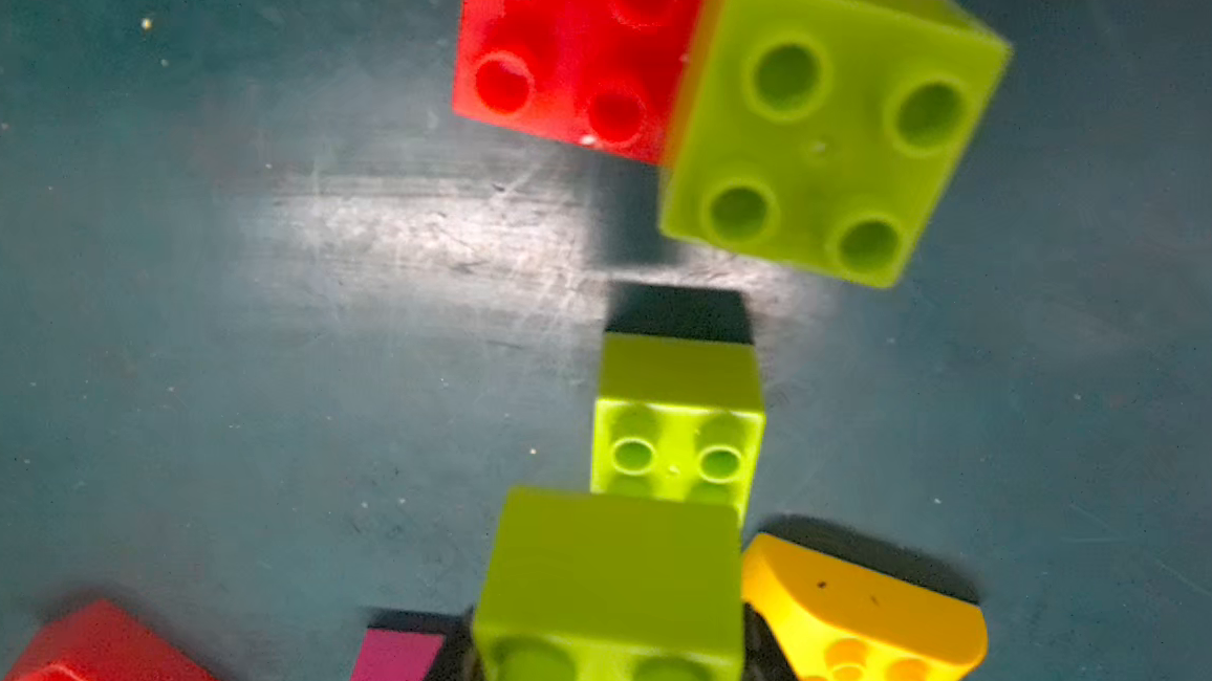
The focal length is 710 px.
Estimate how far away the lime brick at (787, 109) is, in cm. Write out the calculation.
True size ≈ 3.1 cm
Opposite edges: (684, 82), (960, 156)
Size in pixels = √((960 - 684)² + (156 - 82)²) = 286 px
Distance = focal length × true size / size in pixels = 710 × 3.1 / 286 = 7.7 cm
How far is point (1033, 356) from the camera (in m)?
0.139
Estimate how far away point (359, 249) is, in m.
0.138
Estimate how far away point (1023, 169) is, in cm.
12.0
